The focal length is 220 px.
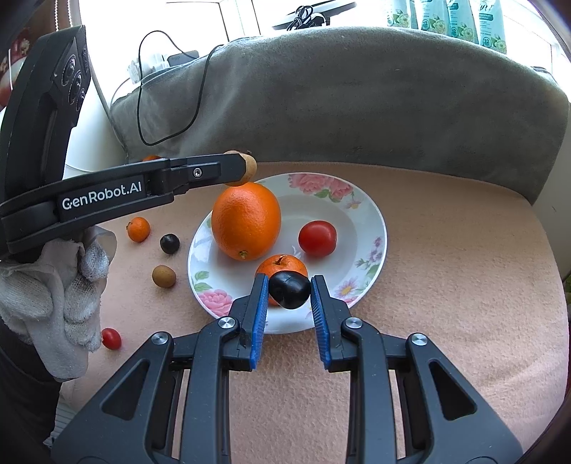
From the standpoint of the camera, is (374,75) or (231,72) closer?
(374,75)

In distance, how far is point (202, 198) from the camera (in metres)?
0.307

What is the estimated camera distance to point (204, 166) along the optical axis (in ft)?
0.359

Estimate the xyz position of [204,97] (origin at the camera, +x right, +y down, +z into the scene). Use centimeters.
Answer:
(-11.4, -17.8, 25.2)

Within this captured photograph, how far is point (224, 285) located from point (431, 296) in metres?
0.178

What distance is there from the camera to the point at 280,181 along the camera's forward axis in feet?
0.820

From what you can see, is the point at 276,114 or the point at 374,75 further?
the point at 276,114

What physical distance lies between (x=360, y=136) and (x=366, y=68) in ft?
0.277

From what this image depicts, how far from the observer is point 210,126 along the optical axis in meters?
0.275

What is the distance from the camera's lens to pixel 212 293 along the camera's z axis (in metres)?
0.167

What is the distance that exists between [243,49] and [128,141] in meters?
0.376

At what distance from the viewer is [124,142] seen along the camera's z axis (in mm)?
398

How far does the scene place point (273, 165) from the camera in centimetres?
30.3

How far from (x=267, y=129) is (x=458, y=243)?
10.04 inches

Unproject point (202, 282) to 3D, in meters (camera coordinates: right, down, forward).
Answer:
(-0.072, 0.049, 0.174)

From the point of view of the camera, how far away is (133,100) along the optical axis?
0.986 ft

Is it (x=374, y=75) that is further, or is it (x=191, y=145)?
(x=191, y=145)

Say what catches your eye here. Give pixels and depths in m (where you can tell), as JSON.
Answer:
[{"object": "small red tomato", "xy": [111, 338]}, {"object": "small tangerine", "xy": [138, 229], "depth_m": 0.263}, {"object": "peach-coloured tabletop", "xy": [445, 285], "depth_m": 0.148}, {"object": "dark glossy fruit", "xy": [288, 290], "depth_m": 0.112}]
